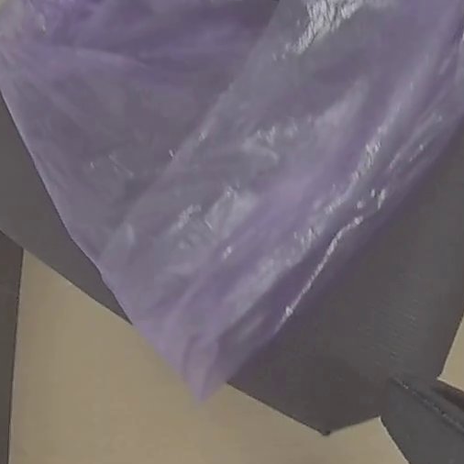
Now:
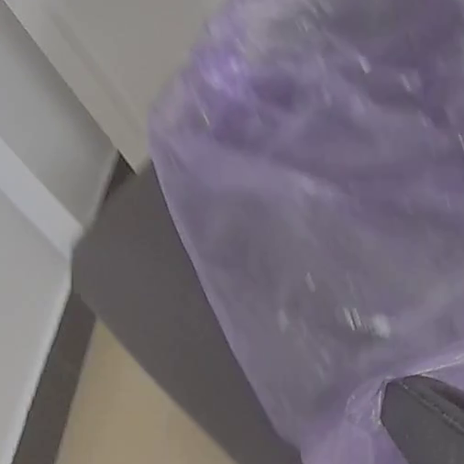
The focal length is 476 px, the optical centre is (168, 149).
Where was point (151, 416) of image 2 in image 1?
[89, 320]
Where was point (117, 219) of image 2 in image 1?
out of view
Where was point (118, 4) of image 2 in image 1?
out of view
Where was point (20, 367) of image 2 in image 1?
out of view
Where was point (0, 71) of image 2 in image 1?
out of view
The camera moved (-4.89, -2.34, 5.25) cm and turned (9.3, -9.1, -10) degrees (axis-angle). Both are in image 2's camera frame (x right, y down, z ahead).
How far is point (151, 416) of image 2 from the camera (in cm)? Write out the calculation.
Same point in image 1: (89, 320)
Lens distortion: too large to triangulate
Estimated depth ≈ 69.1 cm
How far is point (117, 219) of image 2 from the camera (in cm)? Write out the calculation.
Same point in image 1: out of view, so can't triangulate
Estimated depth ≈ 34.8 cm
